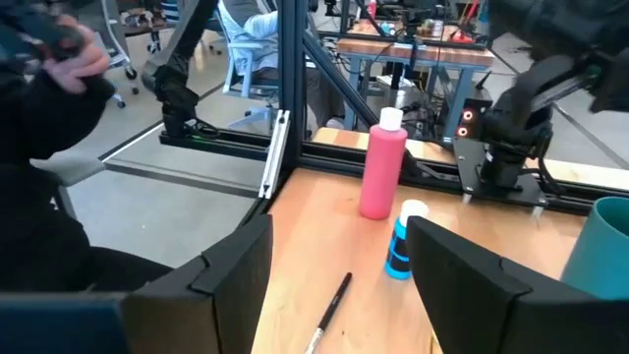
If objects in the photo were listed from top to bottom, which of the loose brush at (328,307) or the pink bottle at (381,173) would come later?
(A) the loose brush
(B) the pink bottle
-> (A)
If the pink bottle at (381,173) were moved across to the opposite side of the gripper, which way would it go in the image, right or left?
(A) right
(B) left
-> (B)
